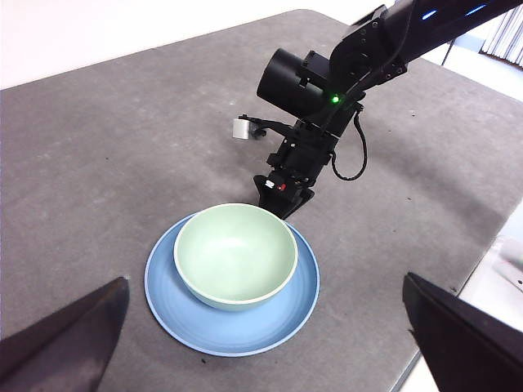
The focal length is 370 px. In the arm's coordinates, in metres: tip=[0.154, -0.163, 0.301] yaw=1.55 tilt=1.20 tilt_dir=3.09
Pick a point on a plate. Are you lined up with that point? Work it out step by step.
Plate: at (236, 334)
Going straight down, the gripper lands: below the image
Error right in the image ≈ -0.016 m
Error up in the image ≈ 0.131 m
Image right, in the arm's axes = (cos(yaw), sin(yaw)) = (cos(1.55), sin(1.55)) = (0.021, 1.000)
Image up, in the arm's axes = (-sin(yaw), cos(yaw)) = (-1.000, 0.021)
Move = error right × image right + error up × image up = -0.016 × (0.021, 1.000) + 0.131 × (-1.000, 0.021) = (-0.131, -0.013) m
Goal = tip + move = (0.154, -0.163) + (-0.131, -0.013) = (0.023, -0.176) m
Length of the move = √((-0.131)² + (-0.013)²) = 0.132 m
Lined up (within 0.02 m)? 0.132 ≥ 0.02, so no
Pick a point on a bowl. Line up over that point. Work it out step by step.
Bowl: at (234, 255)
Going straight down, the gripper lands: below the image
Error right in the image ≈ -0.024 m
Error up in the image ≈ 0.231 m
Image right, in the arm's axes = (cos(yaw), sin(yaw)) = (cos(1.55), sin(1.55)) = (0.021, 1.000)
Image up, in the arm's axes = (-sin(yaw), cos(yaw)) = (-1.000, 0.021)
Move = error right × image right + error up × image up = -0.024 × (0.021, 1.000) + 0.231 × (-1.000, 0.021) = (-0.232, -0.019) m
Goal = tip + move = (0.154, -0.163) + (-0.232, -0.019) = (-0.078, -0.182) m
Length of the move = √((-0.232)² + (-0.019)²) = 0.233 m
Lined up to begin with (within 0.02 m)? 0.233 ≥ 0.02, so no
